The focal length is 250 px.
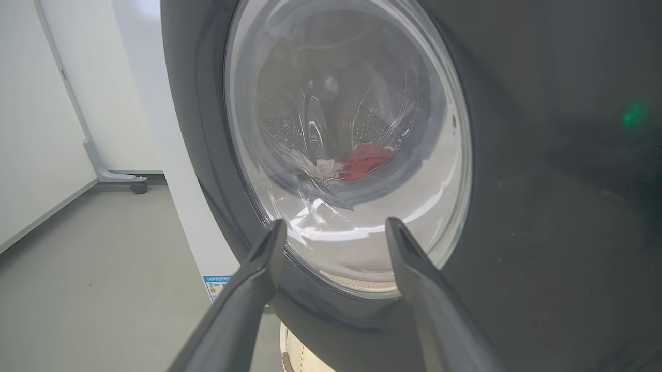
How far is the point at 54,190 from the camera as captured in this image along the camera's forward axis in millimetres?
743

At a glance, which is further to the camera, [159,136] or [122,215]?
[122,215]

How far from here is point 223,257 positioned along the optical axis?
1.546ft

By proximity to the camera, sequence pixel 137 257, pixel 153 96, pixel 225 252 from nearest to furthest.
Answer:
1. pixel 153 96
2. pixel 225 252
3. pixel 137 257

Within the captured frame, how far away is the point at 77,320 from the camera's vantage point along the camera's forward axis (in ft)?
1.670

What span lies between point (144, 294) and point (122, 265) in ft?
0.437

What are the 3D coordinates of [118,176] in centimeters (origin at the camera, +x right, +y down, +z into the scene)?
(-75.6, -1.7, 89.9)

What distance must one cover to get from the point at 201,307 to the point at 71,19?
0.880m

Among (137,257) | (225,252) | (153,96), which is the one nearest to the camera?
(153,96)

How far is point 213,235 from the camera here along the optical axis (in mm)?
442

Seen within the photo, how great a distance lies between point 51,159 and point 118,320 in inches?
22.40

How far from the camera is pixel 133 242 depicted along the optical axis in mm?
715

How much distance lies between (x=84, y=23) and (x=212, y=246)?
78.3cm

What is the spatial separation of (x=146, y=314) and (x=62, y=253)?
1.214ft

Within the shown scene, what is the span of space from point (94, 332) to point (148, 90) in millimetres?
516

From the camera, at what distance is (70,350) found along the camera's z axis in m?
0.457

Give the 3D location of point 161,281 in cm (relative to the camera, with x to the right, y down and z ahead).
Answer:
(-40.5, 24.4, 61.0)

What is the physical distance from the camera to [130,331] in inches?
19.65

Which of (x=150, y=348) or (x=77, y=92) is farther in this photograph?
(x=77, y=92)

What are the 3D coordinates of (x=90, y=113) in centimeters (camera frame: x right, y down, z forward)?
(-76.8, -22.2, 79.4)

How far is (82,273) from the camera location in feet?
2.010

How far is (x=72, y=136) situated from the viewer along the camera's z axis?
0.783m
